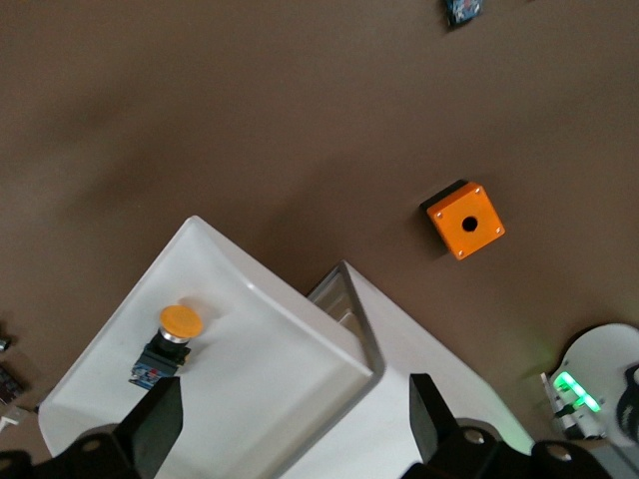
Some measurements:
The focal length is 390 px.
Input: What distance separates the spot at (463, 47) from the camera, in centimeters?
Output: 50.3 cm
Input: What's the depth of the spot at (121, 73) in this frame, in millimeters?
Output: 493 mm
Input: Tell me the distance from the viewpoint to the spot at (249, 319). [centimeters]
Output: 37.0 cm
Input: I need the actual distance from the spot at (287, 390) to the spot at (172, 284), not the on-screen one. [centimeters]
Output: 15.8 cm
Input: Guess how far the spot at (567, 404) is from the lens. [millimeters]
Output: 665 mm
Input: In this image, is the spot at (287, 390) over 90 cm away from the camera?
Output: no
